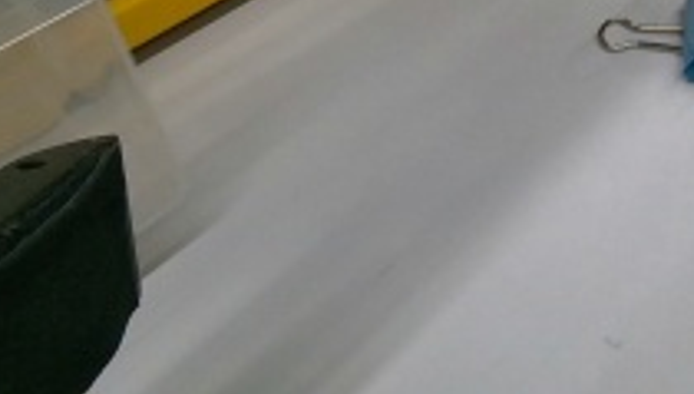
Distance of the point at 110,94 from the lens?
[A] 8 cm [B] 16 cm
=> B
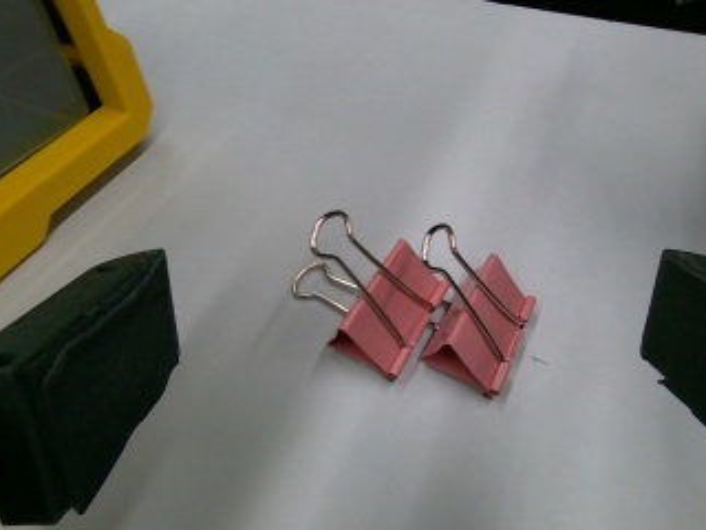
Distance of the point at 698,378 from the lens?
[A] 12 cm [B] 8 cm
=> B
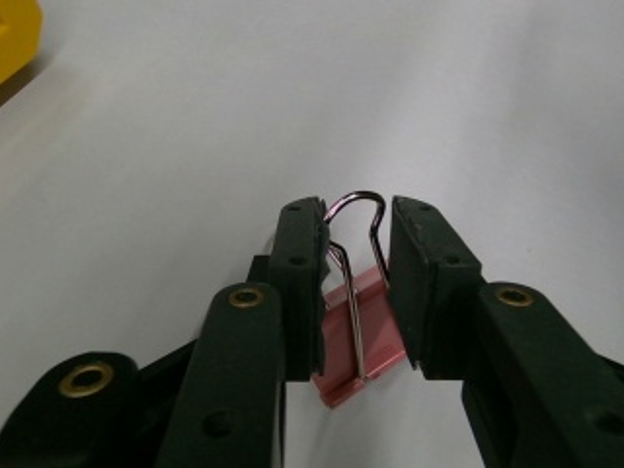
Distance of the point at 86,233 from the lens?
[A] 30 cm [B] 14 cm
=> B
